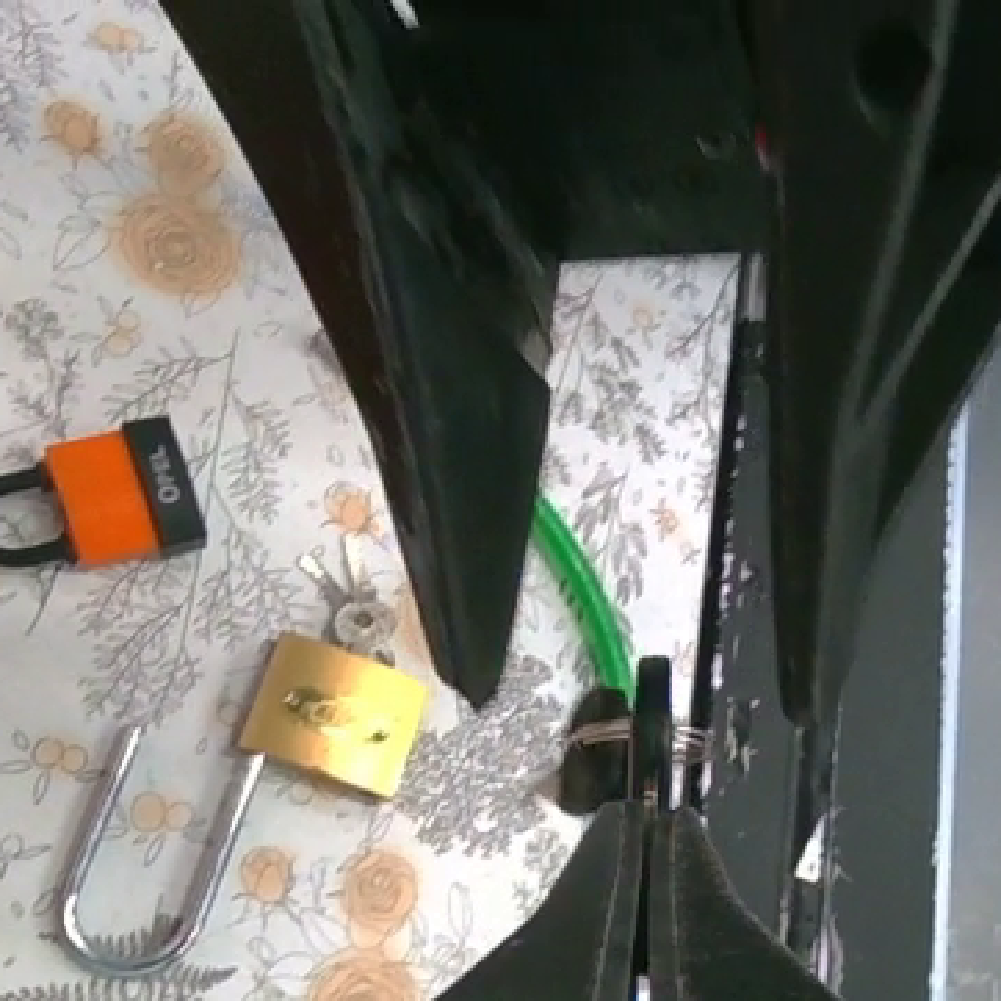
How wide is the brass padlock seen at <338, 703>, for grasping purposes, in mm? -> Roughly 56 millimeters.
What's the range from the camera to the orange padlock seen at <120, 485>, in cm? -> Roughly 40 centimeters.
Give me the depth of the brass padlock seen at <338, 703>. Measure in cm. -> Roughly 42 centimeters.
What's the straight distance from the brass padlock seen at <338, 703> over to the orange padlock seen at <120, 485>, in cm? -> Roughly 10 centimeters.
